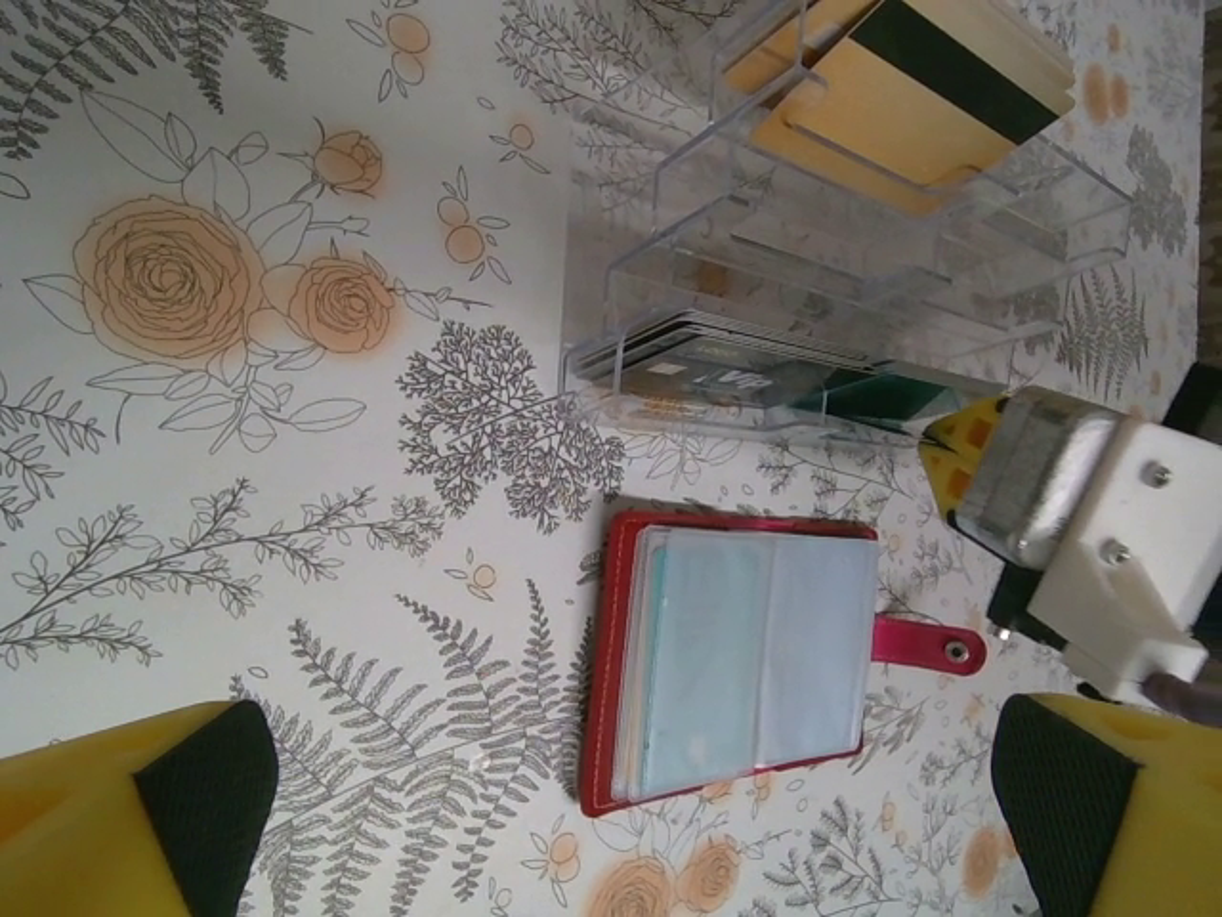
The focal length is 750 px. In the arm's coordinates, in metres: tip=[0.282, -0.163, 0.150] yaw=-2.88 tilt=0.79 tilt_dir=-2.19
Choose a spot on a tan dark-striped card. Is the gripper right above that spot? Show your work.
Tan dark-striped card: at (898, 106)
Spot straight below the gripper: (320, 596)
Gap right in the picture ≈ 0.125 m
Gap up in the picture ≈ 0.130 m
Picture right, in the arm's axes = (cos(yaw), sin(yaw)) = (cos(-2.88), sin(-2.88)) = (-0.966, -0.259)
Picture up, in the arm's axes = (-sin(yaw), cos(yaw)) = (0.259, -0.966)
Move = gap right · picture right + gap up · picture up = 0.125 · (-0.966, -0.259) + 0.130 · (0.259, -0.966) = (-0.087, -0.158) m
New position = tip + move = (0.282, -0.163) + (-0.087, -0.158) = (0.195, -0.321) m
Distance to move = √((-0.087)² + (-0.158)²) = 0.180 m
Lined up (within 0.02 m)? 0.180 ≥ 0.02, so no
